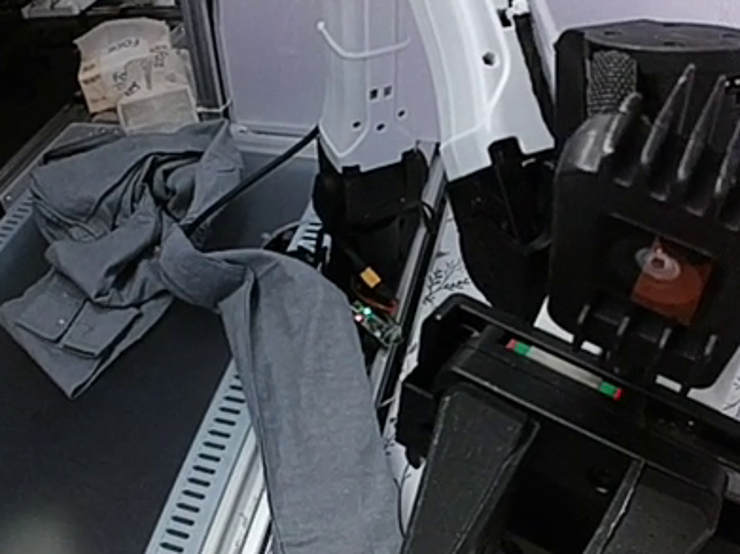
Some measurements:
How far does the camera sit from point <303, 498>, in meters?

0.398 meters

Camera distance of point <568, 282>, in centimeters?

10.5 centimeters

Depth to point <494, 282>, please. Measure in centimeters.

26.6 centimeters

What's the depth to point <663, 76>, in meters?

0.164 meters

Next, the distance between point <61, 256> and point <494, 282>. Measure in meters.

0.467 meters

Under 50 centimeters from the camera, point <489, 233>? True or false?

true

